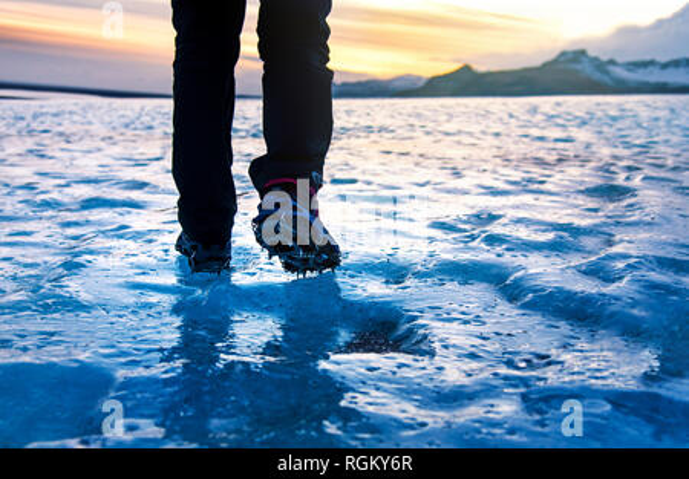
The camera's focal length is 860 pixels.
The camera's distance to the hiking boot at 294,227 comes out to 6 feet.
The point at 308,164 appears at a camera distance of 6 feet.
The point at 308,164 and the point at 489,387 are 2 feet apart.
